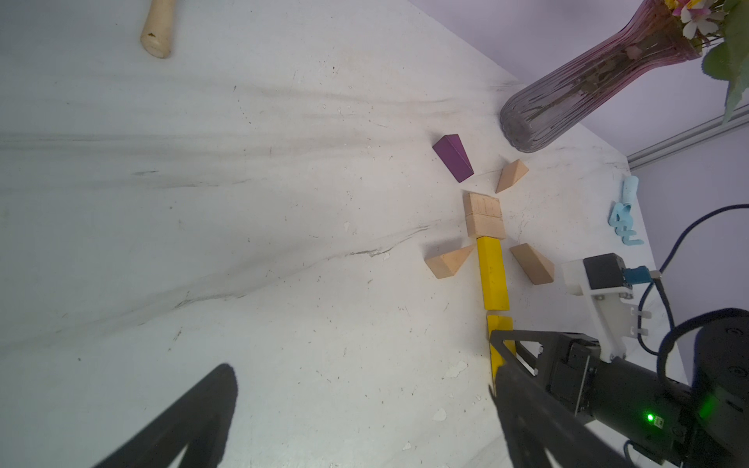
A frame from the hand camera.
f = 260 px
you're the gripper. is the plain rectangular block at (x=485, y=226) less than 65cm from your fingertips? Yes or no?
Answer:
yes
